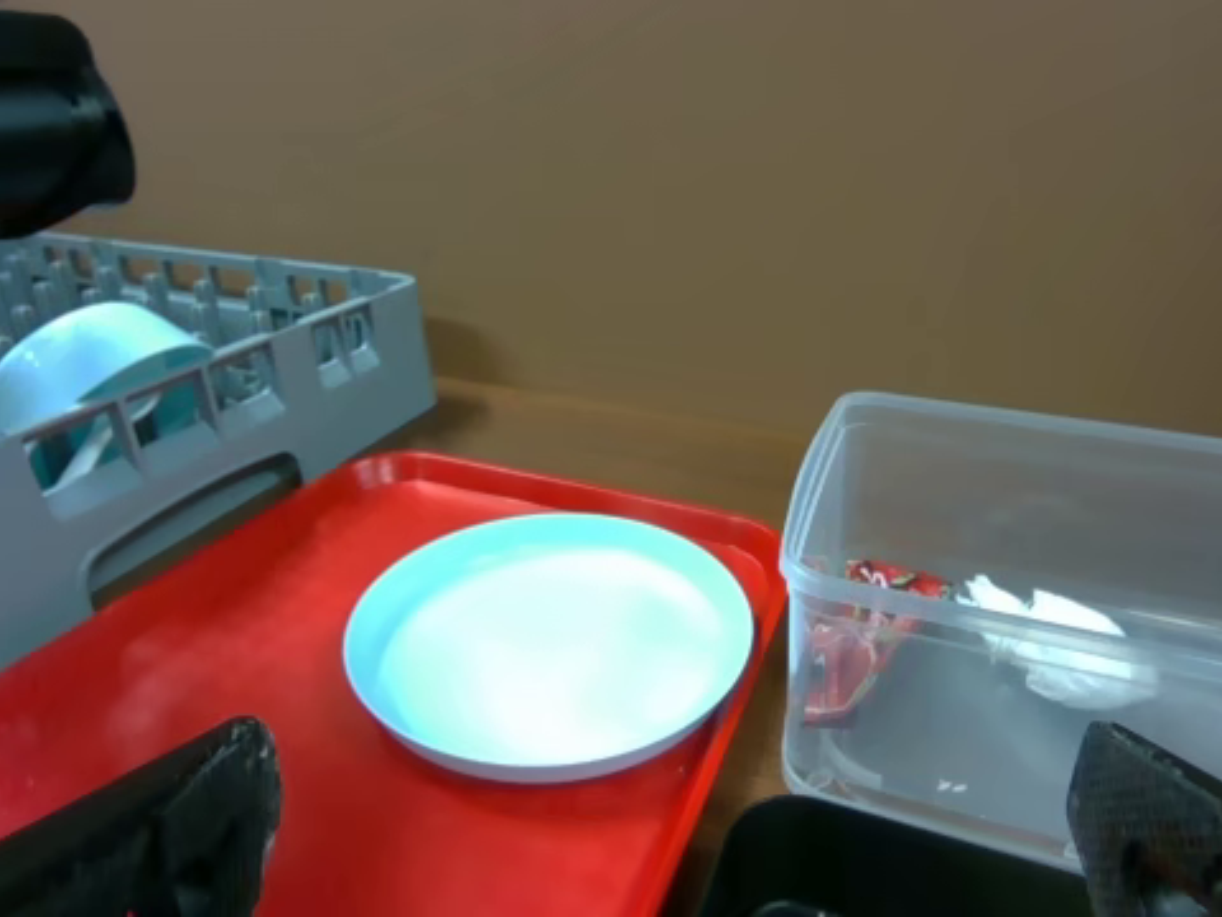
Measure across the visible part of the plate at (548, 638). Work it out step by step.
Physical size ~ 18.1 cm
Opposite edges: (344, 648), (749, 648)
Apparent size = 749 - 344 = 405 px
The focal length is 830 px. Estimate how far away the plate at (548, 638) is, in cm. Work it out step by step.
Distance from the camera = focal length * physical size / apparent size = 830 * 18.1 / 405 = 37.1 cm
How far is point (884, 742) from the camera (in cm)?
30.1
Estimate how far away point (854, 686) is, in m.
0.296
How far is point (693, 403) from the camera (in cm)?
65.6
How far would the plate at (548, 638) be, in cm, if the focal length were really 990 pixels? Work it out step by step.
Distance from the camera = focal length * physical size / apparent size = 990 * 18.1 / 405 = 44.2 cm
